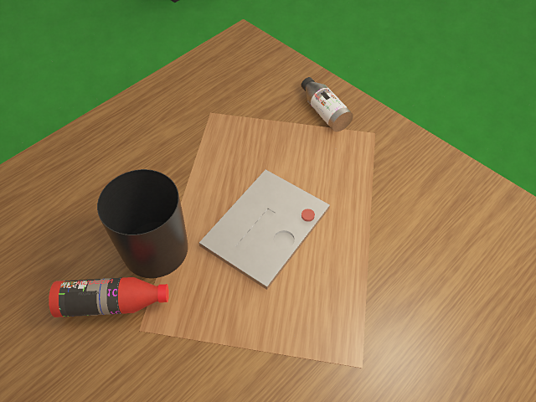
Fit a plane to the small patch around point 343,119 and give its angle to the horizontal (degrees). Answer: 89
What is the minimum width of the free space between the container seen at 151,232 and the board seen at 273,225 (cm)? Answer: 2.0
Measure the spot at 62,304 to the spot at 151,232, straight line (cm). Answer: 19.4
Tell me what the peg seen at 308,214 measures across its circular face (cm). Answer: 2.5
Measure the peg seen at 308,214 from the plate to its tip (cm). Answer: 0.6
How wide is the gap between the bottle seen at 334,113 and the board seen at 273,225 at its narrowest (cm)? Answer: 16.8
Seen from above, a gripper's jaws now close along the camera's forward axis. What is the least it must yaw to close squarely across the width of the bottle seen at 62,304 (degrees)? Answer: 4
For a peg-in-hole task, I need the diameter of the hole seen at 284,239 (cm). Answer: 3.8
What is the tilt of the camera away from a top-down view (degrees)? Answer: 35
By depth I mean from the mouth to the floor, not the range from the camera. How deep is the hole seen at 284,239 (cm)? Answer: 0.6
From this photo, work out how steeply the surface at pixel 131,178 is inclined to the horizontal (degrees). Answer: 89
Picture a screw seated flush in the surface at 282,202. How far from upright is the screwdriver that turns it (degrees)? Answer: 0
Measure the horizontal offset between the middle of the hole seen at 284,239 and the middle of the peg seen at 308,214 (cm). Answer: 6.9
